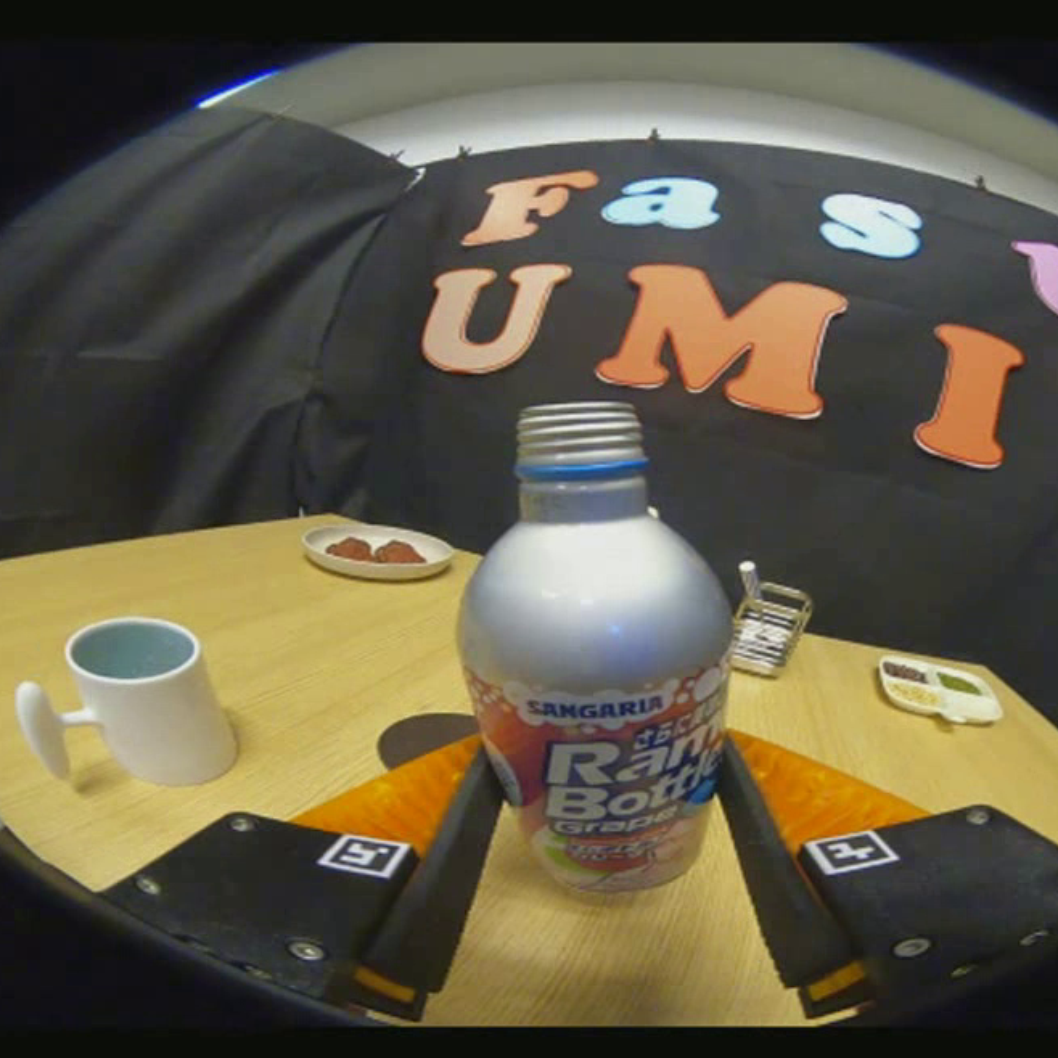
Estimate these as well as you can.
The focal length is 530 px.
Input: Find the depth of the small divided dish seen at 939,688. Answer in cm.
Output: It's about 54.8 cm away.
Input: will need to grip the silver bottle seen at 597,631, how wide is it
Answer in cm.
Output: I'd say 5.7 cm.
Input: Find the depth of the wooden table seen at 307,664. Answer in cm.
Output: 38.1 cm from the camera.
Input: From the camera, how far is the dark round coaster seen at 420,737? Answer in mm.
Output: Estimated at 329 mm.
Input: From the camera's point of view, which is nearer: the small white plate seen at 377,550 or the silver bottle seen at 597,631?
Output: Looks like the silver bottle.
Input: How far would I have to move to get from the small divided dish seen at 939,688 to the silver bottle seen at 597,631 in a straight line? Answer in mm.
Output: Looks like 654 mm.
